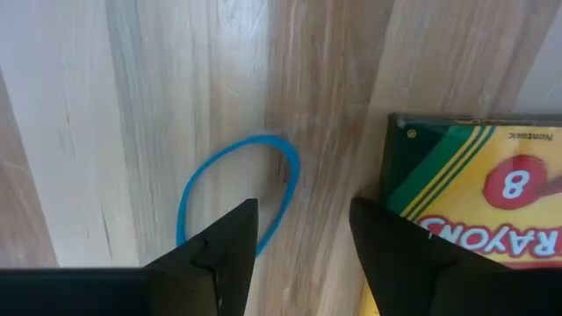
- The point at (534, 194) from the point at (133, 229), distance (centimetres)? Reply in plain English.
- Straight line: 15.1 cm.
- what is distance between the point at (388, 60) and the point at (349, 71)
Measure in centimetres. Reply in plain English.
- Estimated: 1.2 cm.
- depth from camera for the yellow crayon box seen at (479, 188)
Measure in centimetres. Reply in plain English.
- 8.7 cm.
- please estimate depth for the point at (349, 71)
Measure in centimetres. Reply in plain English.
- Its depth is about 8.9 cm.
